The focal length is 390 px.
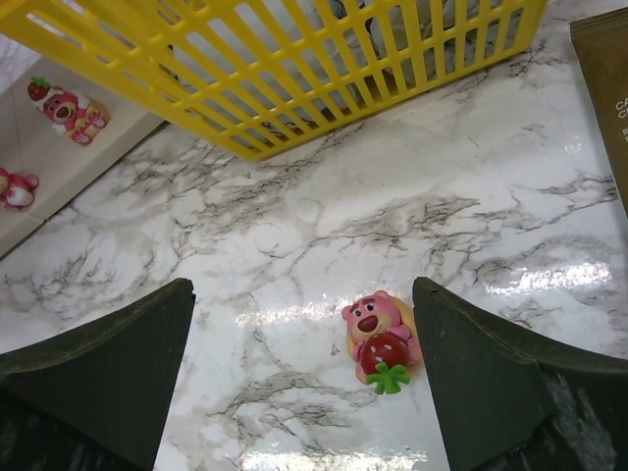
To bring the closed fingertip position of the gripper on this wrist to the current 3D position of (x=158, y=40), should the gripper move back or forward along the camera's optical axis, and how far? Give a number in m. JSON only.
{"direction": "forward", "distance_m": 0.057}

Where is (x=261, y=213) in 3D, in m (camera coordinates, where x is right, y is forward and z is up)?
(-0.051, 0.356, 0.022)

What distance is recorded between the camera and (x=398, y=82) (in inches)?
11.43

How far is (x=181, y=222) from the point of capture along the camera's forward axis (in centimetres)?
39.2

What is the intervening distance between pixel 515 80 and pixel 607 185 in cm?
10.4

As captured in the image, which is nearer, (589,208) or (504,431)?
(504,431)

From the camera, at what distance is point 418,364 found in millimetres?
269

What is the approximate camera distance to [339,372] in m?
0.290

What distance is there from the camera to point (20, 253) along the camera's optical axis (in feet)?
1.599

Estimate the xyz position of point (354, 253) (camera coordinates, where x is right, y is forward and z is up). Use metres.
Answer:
(0.030, 0.309, -0.013)

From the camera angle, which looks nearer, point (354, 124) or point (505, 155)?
point (505, 155)

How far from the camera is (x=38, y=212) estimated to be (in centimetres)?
46.1

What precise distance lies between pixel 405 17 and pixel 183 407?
34.5 centimetres

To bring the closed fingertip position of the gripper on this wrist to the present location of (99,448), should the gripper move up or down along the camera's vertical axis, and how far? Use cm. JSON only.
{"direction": "down", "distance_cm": 2.8}

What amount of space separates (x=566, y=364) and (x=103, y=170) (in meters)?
0.495

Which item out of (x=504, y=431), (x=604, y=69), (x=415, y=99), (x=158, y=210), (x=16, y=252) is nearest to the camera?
(x=504, y=431)

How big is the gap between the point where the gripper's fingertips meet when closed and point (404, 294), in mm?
155

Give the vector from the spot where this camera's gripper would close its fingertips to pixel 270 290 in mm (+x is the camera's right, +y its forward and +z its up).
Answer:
(-34, 182, -26)

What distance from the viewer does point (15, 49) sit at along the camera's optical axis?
644 mm

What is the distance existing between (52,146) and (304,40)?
1.328 ft

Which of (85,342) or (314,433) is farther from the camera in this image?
(314,433)

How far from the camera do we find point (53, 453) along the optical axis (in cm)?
7.2

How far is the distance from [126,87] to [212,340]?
21.3 cm

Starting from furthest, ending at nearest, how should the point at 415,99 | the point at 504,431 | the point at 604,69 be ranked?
the point at 415,99 → the point at 604,69 → the point at 504,431

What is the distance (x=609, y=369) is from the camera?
6.2cm

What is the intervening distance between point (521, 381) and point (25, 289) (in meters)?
0.559

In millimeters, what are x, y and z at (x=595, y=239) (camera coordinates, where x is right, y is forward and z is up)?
(180, 246, -2)
